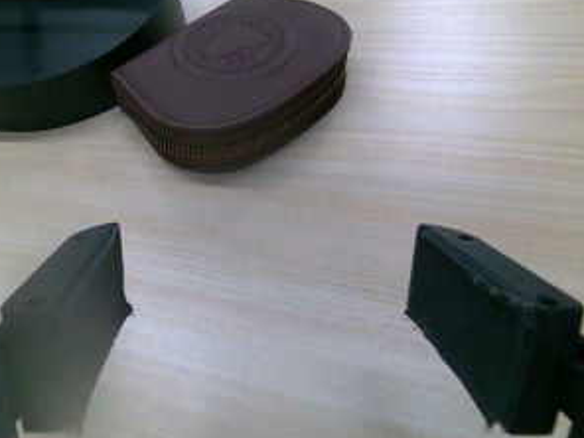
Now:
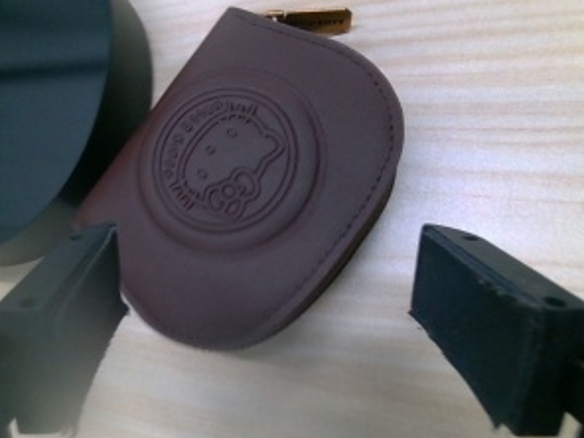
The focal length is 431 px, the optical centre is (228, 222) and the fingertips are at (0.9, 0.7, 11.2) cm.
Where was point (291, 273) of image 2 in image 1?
[270, 93]
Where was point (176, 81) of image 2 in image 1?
[208, 12]
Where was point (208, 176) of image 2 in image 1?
[221, 49]
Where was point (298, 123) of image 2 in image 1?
[286, 30]
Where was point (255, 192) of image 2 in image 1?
[252, 56]
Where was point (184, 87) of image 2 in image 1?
[213, 13]
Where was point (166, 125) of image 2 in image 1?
[197, 26]
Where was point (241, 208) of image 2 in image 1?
[241, 63]
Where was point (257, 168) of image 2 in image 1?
[255, 46]
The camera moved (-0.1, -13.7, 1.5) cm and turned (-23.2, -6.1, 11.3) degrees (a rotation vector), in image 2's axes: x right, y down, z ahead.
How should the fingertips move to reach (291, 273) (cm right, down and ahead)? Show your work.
Match in image 1: (270, 93)
Lens distortion: small
With the camera's turn undone = (270, 93) rotated by (23.2, 6.1, -11.3) degrees = (280, -155)
Disparity in y = -155 − 273 = -428 px
Pixels from centre = -155 − 222 = -377 px
Depth = (focal length × move down − pixels from centre × move ahead) / disparity = (431 × (-13.7) − (-377) × 1.5) / (-428) = (-5904.7 − (-565.5)) / (-428) = -5339.2 / (-428) = 12.5 cm
Right of the camera = (x − centre x) × depth / focal length = (291 − 228) × 12.5 / 431 = 1.8 cm
Down from the camera = (y − centre y) × depth / focal length = (273 − 222) × 12.5 / 431 = 1.5 cm
Offset = (right, down, depth) − fingertips = (1.8, 1.5, 12.5) − (0.9, 0.7, 11.2) = (0.9, 0.8, 1.3) cm
Is that point where the fingertips would close? maybe
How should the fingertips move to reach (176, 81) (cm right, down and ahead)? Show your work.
Match in image 1: (208, 12)
Lens distortion: small
With the camera's turn undone = (208, 12) rotated by (23.2, 6.1, -11.3) degrees = (178, -266)
Disparity in y = -266 − 81 = -347 px
Pixels from centre = -266 − 222 = -488 px
Depth = (focal length × move down − pixels from centre × move ahead) / disparity = (431 × (-13.7) − (-488) × 1.5) / (-347) = (-5904.7 − (-732)) / (-347) = -5172.7 / (-347) = 14.9 cm
Right of the camera = (x − centre x) × depth / focal length = (176 − 228) × 14.9 / 431 = -1.8 cm
Down from the camera = (y − centre y) × depth / focal length = (81 − 222) × 14.9 / 431 = -4.9 cm
Offset = (right, down, depth) − fingertips = (-1.8, -4.9, 14.9) − (0.9, 0.7, 11.2) = (-2.7, -5.6, 3.7) cm
Is that point where the fingertips would close? no
